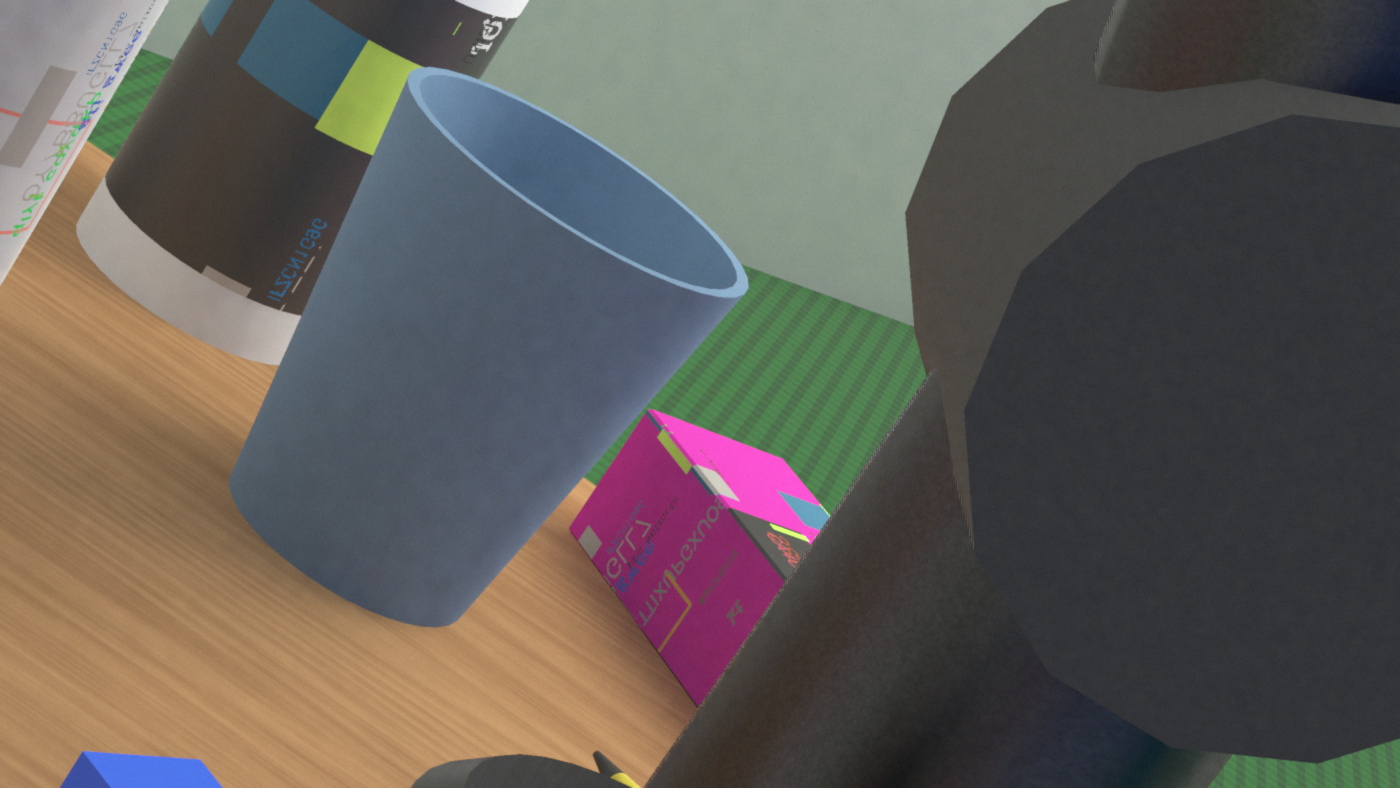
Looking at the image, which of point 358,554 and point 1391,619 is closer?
point 1391,619

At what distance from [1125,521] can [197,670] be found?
30.7cm

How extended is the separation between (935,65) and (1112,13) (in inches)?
151.95

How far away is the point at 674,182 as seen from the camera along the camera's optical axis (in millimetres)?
4079

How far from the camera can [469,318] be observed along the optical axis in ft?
2.199

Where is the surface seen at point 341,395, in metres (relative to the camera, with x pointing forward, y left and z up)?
(0.686, 0.077, 0.000)

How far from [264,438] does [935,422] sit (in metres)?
0.337

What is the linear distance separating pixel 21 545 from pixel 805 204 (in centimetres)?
363.0

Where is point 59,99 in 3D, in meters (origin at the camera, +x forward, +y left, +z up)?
(0.565, 0.113, 0.052)

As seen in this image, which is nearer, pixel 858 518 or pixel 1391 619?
pixel 1391 619

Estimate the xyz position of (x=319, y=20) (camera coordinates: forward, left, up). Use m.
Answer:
(0.761, 0.090, 0.088)

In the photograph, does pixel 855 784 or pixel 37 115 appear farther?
pixel 37 115

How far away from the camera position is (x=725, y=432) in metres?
3.520

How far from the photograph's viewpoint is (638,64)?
12.878 feet

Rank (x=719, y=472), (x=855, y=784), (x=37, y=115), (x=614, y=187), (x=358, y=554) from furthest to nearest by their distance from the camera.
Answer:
(x=719, y=472) > (x=614, y=187) > (x=358, y=554) > (x=37, y=115) > (x=855, y=784)

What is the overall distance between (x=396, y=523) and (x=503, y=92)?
0.350ft

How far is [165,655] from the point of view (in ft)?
2.049

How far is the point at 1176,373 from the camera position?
0.354 meters

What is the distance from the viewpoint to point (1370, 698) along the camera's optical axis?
1.202 feet

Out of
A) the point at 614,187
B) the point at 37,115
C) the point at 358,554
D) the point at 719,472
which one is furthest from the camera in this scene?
the point at 719,472

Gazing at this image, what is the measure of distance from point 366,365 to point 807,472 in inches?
113.99

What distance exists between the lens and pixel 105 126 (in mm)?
3193

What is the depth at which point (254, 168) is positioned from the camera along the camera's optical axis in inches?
30.36
